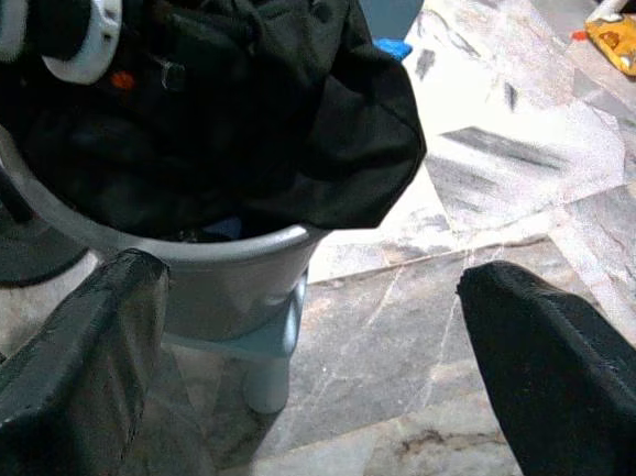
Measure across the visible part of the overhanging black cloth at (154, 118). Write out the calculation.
Actual size ≈ 29.2 cm
Opposite edges: (4, 125), (415, 108)
Size in pixels = √((415 − 4)² + (125 − 108)²) = 411 px
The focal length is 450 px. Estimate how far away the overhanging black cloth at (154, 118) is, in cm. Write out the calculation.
Distance from the camera = focal length × actual size / size in pixels = 450 × 29.2 / 411 = 32.0 cm
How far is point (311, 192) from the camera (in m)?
0.318
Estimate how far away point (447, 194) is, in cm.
106.1
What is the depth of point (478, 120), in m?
1.187
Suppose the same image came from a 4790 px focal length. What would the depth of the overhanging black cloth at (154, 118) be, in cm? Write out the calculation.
Distance from the camera = focal length × actual size / size in pixels = 4790 × 29.2 / 411 = 340.3 cm
